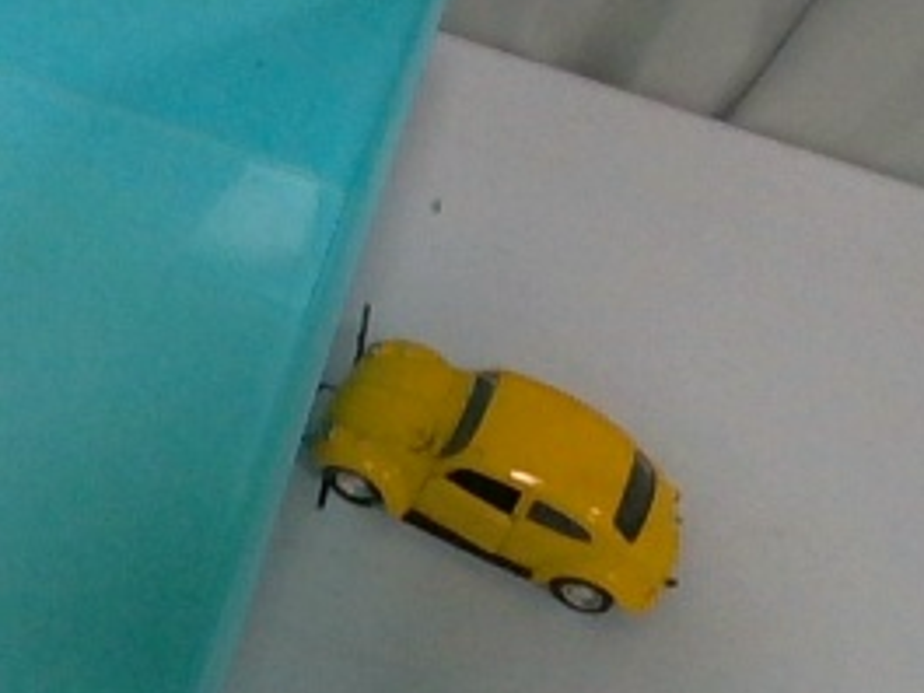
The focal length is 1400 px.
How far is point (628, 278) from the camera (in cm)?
48.2
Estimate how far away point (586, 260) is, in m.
0.482
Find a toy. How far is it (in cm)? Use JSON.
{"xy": [491, 460], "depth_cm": 37.8}
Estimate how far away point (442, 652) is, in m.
0.383
